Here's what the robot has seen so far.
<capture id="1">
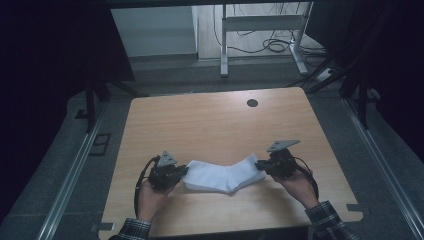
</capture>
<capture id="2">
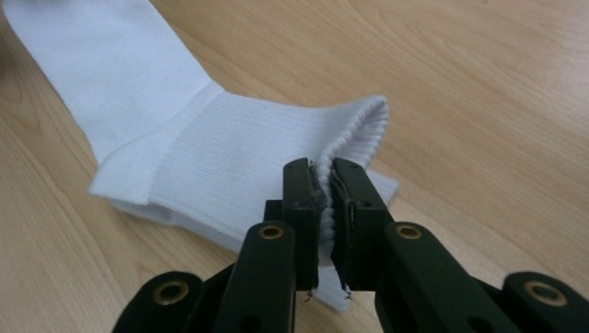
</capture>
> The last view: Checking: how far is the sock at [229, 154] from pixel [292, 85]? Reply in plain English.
Roughly 3.3 in.
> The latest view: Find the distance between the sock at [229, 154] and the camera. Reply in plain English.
Around 5.6 in.
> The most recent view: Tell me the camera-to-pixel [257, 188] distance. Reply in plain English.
It's about 4.7 in away.
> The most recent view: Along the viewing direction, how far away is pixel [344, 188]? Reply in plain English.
3.3 in or so.
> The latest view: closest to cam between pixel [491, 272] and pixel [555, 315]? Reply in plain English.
That's pixel [555, 315].
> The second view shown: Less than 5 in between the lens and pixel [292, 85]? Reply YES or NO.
NO.
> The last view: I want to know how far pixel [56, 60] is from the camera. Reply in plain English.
About 7.4 in from the camera.
